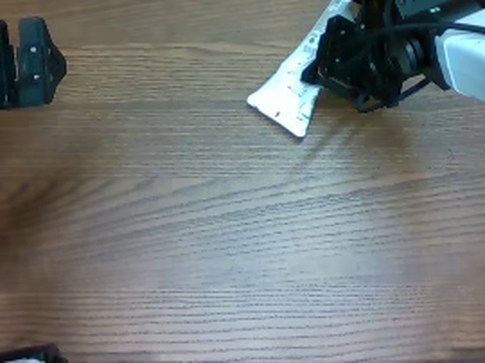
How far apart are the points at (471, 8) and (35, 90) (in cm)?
35.3
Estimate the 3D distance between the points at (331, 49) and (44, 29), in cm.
31.6
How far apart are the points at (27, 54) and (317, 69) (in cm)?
31.7
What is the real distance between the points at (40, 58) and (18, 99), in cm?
3.5
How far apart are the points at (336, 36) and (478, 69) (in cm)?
23.1
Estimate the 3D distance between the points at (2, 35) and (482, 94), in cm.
36.2
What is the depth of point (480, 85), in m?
0.622
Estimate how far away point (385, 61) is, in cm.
78.4
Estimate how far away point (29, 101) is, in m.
0.611
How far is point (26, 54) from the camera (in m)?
0.614
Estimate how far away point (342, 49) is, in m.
0.829
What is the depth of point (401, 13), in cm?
73.2
